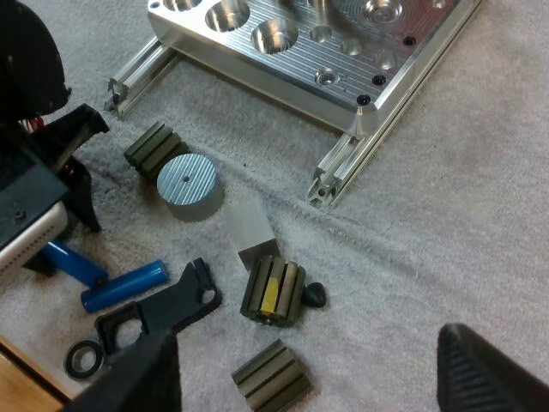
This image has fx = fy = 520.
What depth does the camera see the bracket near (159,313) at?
0.389 meters
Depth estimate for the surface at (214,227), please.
0.431 meters
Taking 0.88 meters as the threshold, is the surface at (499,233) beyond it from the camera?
no
